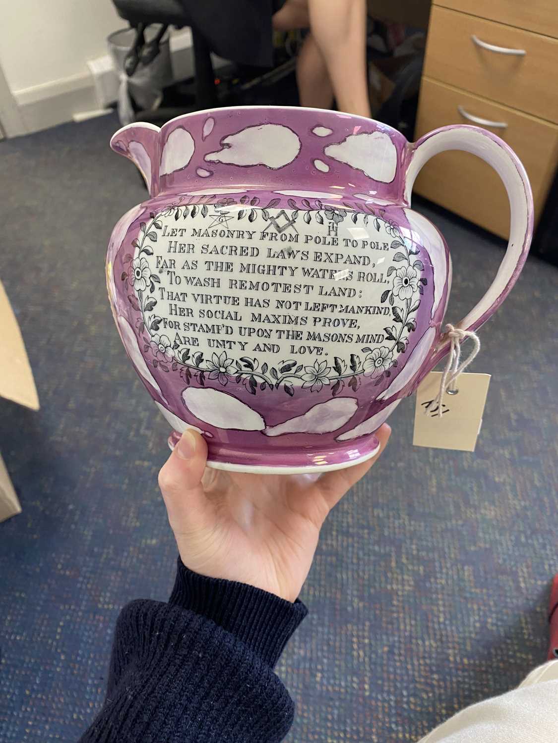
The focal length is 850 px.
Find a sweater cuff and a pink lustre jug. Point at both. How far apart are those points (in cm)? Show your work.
Sweater cuff: at (240, 610), depth ~ 49.5 cm
Pink lustre jug: at (291, 279), depth ~ 40.5 cm
Offset across the image ~ 18.7 cm
Depth offset = 49.5 - 40.5 = 9.0 cm
Distance = sqrt(offset across the image**2 + depth offset**2) = sqrt(18.7**2 + 9.0**2) = 20.8 cm
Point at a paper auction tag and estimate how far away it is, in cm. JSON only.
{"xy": [452, 412], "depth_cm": 52.3}
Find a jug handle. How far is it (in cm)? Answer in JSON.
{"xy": [516, 207], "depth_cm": 43.7}
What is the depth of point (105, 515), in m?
0.78
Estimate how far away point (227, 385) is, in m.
0.43
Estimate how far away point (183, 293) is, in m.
0.41
